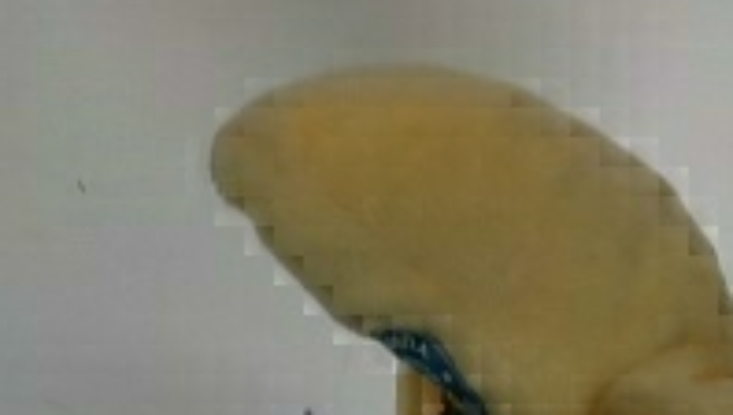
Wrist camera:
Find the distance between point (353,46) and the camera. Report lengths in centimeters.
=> 30.3
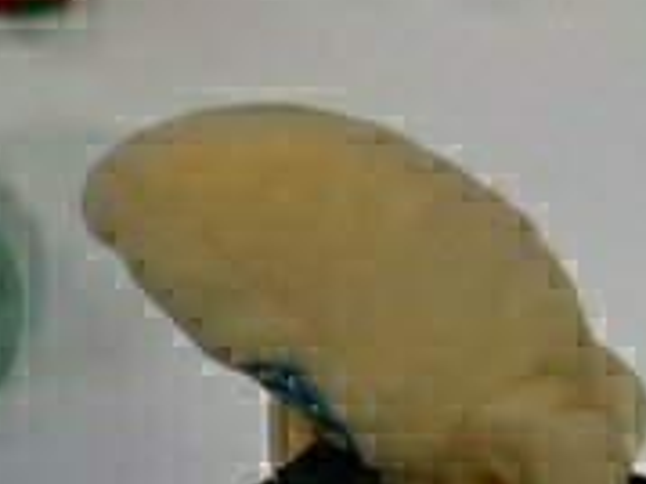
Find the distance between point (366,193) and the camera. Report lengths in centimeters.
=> 16.0
